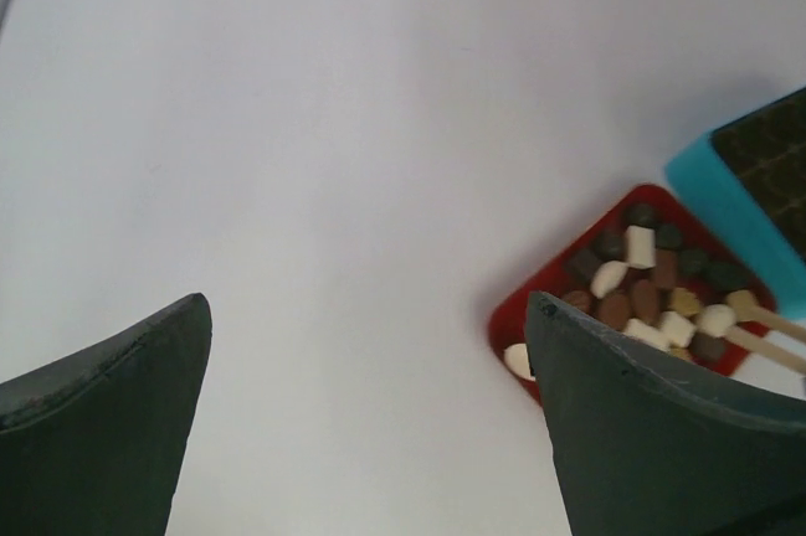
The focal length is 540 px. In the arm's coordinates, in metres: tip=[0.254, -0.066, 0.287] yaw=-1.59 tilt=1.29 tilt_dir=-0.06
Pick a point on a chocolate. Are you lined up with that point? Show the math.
Chocolate: at (642, 293)
Where the gripper would land if it went straight down: (324, 408)
Error right in the picture ≈ 0.268 m
Error up in the picture ≈ 0.093 m
Picture right, in the arm's axes = (cos(yaw), sin(yaw)) = (cos(-1.59), sin(-1.59)) = (-0.019, -1.000)
Picture up, in the arm's axes = (-sin(yaw), cos(yaw)) = (1.000, -0.019)
Move = error right · picture right + error up · picture up = 0.268 · (-0.019, -1.000) + 0.093 · (1.000, -0.019) = (0.088, -0.270) m
Target = tip + move = (0.254, -0.066) + (0.088, -0.270) = (0.342, -0.336) m
Length of the move = √(0.088² + (-0.270)²) = 0.284 m
Lined up (within 0.02 m)? 0.284 ≥ 0.02, so no
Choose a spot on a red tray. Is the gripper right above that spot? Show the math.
Red tray: at (642, 195)
Where the gripper would land if it went straight down: (324, 408)
Error right in the picture ≈ 0.290 m
Error up in the picture ≈ 0.191 m
Picture right, in the arm's axes = (cos(yaw), sin(yaw)) = (cos(-1.59), sin(-1.59)) = (-0.019, -1.000)
Picture up, in the arm's axes = (-sin(yaw), cos(yaw)) = (1.000, -0.019)
Move = error right · picture right + error up · picture up = 0.290 · (-0.019, -1.000) + 0.191 · (1.000, -0.019) = (0.185, -0.294) m
Target = tip + move = (0.254, -0.066) + (0.185, -0.294) = (0.439, -0.360) m
Length of the move = √(0.185² + (-0.294)²) = 0.347 m
Lined up (within 0.02 m)? 0.347 ≥ 0.02, so no
